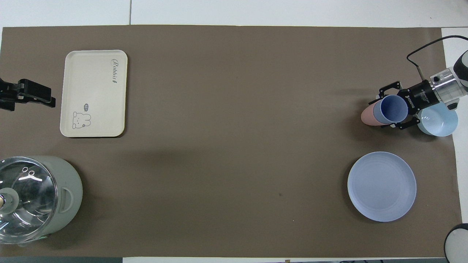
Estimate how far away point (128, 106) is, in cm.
86.2
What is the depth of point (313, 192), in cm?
83.9
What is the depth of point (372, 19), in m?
0.908
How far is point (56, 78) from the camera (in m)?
0.882
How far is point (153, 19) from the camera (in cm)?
90.4
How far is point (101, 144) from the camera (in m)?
0.849
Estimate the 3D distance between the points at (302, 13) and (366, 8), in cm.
23.6
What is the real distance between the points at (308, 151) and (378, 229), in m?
0.335
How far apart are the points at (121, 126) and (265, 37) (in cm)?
58.7
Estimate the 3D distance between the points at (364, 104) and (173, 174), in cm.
69.7
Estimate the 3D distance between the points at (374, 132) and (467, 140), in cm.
31.7
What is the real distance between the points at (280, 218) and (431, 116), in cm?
62.2
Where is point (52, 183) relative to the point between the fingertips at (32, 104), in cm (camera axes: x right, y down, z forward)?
-7.3, 20.6, 16.1
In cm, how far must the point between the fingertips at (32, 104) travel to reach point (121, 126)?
30.9
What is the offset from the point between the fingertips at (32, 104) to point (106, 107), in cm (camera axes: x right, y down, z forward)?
0.1, -2.5, 31.6
